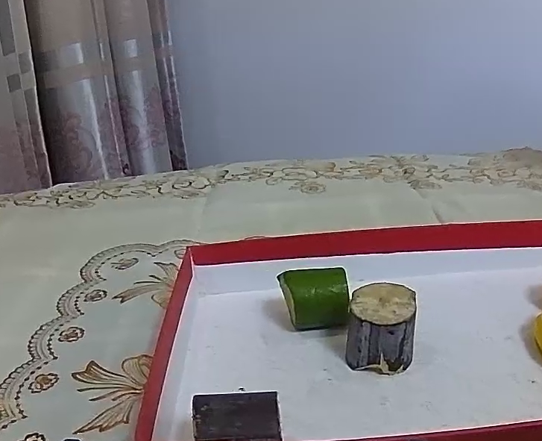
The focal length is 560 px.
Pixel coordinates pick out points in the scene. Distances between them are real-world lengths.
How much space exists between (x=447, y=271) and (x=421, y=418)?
0.484 ft

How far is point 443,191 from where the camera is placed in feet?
1.766

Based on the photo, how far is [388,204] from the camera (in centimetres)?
50.9

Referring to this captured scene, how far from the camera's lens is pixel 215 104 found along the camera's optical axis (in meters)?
1.363

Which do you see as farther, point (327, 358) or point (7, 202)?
point (7, 202)

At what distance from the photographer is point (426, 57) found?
3.867ft

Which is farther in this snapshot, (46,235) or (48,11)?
(48,11)

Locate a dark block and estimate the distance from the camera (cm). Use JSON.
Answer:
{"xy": [238, 416], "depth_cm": 19.8}

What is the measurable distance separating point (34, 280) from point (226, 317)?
18.1cm

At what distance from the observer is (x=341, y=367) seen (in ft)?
0.905

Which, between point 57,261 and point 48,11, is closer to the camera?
point 57,261

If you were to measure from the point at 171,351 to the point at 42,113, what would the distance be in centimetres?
79.1

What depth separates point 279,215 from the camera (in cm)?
49.7

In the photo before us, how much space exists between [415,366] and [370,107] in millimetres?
1044

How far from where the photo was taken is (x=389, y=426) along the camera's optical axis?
0.231 metres

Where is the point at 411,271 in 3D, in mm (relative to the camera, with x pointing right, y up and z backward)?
(93, -32, -361)

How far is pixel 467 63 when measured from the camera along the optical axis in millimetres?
1155

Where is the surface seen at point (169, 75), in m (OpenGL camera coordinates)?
(-0.248, 0.368, -1.360)
